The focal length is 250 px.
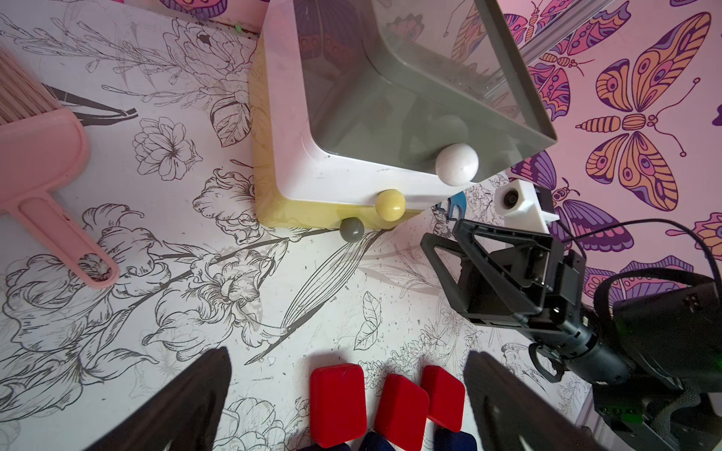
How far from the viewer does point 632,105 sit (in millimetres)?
512

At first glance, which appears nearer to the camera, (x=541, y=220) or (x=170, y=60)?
(x=541, y=220)

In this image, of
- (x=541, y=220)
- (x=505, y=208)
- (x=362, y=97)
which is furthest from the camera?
(x=505, y=208)

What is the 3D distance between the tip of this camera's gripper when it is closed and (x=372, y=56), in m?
0.131

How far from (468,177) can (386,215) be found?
8.1 cm

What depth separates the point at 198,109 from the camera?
0.918 ft

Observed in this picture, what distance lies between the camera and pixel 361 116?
15.0 centimetres

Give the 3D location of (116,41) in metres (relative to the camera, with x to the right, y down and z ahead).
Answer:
(-0.236, -0.172, 0.257)

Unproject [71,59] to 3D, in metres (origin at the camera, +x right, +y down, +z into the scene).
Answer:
(-0.255, -0.139, 0.231)

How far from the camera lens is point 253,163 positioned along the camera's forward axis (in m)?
0.293

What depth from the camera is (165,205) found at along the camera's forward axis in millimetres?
234

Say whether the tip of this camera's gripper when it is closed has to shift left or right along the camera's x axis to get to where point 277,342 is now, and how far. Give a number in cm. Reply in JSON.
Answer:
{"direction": "left", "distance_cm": 7.1}

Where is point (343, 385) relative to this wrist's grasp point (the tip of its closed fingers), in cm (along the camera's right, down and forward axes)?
(-0.6, 9.9, 15.0)

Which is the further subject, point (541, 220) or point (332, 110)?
point (541, 220)

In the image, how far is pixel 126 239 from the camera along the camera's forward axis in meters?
0.211

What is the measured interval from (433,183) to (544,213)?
109mm

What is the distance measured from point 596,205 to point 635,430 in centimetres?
52.5

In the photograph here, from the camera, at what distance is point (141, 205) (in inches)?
8.85

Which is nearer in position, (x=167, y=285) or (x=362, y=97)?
(x=362, y=97)

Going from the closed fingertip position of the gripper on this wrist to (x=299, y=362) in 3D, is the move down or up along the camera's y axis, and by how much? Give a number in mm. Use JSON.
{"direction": "down", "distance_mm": 82}

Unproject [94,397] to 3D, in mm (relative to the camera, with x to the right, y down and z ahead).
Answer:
(-178, 115, 176)

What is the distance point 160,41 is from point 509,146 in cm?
37.4

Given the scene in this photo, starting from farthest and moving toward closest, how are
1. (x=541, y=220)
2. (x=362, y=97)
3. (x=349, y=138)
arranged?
(x=541, y=220) → (x=349, y=138) → (x=362, y=97)

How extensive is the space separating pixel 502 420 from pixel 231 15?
0.470 metres

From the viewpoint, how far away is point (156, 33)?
0.922ft

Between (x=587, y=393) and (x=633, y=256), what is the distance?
288 millimetres

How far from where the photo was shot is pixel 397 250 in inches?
14.52
